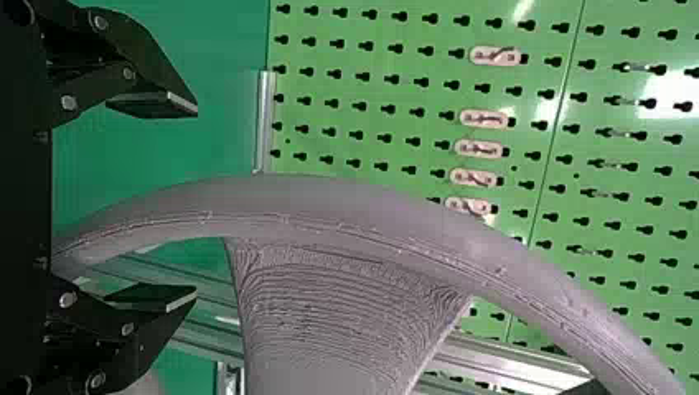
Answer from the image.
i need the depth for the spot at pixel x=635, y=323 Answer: ~584 mm
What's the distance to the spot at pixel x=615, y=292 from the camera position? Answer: ~579 mm
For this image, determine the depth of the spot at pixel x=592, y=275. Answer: ~580 mm
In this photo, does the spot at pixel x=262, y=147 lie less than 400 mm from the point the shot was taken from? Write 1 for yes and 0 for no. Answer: 0
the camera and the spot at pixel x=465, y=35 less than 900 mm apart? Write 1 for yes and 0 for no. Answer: 1
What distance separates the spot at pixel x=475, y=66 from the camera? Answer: ~544 mm
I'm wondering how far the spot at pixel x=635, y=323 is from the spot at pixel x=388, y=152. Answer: ~499 mm
